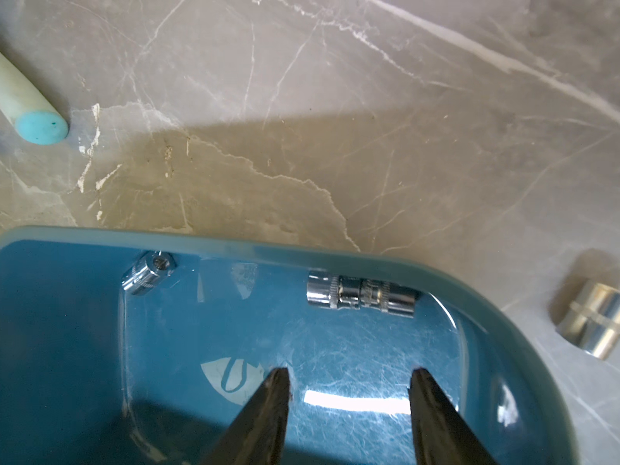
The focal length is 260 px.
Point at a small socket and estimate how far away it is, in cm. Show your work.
Position in the image: (148, 272)
Opposite edges: (136, 261), (158, 283)
Size in pixels = √((158 - 136)² + (283 - 261)²) = 31 px
Physical size ≈ 1.8 cm
Distance from the camera = focal length × physical size / size in pixels = 260 × 1.8 / 31 = 15.1 cm
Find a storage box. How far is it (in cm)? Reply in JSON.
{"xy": [45, 322], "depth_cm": 14.2}
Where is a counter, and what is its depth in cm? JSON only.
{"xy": [446, 141], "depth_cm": 12.5}
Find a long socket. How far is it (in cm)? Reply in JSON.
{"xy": [361, 296], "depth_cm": 12.3}
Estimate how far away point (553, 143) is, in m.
0.114
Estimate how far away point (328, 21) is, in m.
0.137
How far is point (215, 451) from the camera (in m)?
0.061
